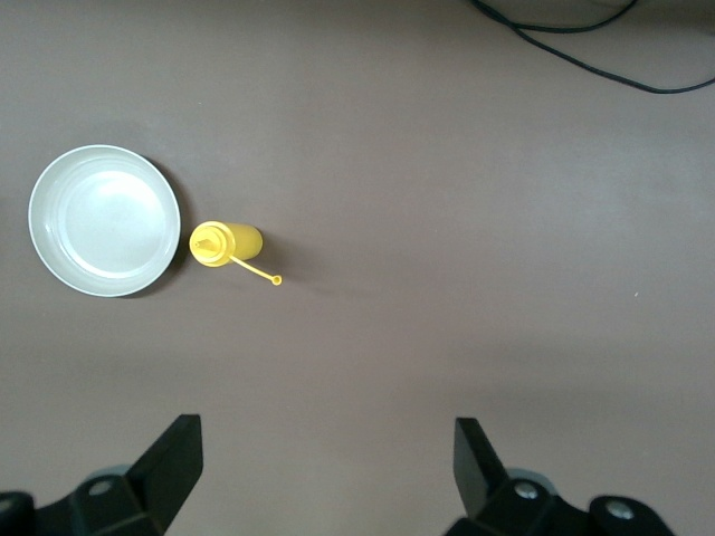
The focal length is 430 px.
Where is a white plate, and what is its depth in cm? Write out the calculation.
Location: (105, 222)
Edges: (104, 145), (104, 296)
Apparent size = 296 - 145 = 151 px
Physical size ~ 19.8 cm
Depth = focal length * physical size / apparent size = 430 * 19.8 / 151 = 56.4 cm
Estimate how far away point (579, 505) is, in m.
0.63
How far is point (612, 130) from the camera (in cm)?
58.0
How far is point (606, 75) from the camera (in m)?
0.57
